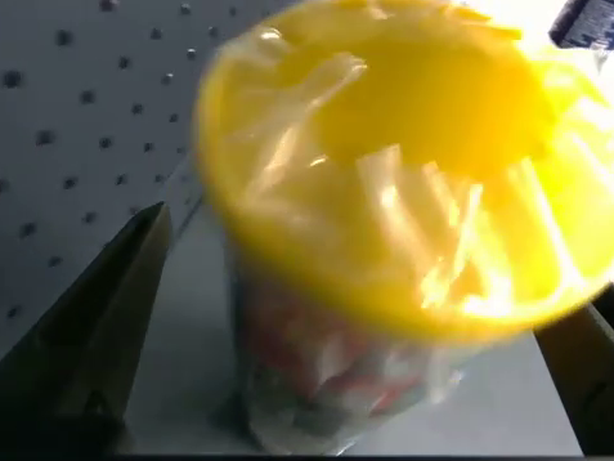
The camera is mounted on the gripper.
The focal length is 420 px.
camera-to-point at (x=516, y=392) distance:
9.9 in
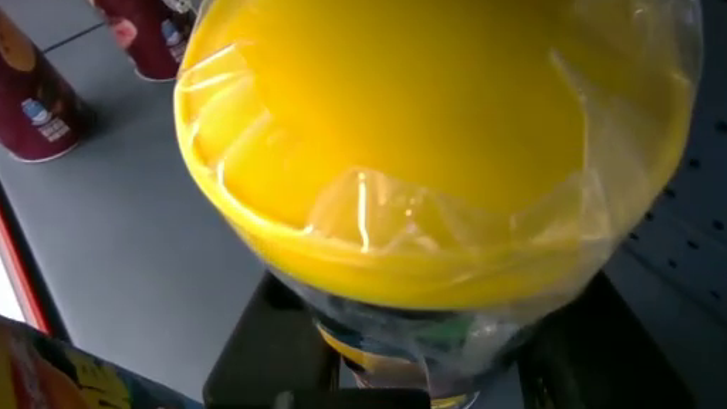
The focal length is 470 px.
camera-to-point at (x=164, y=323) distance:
11.1 in
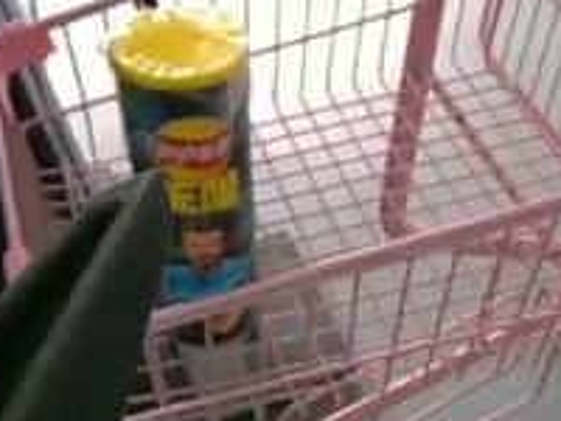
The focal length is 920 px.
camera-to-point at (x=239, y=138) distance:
19.8 in
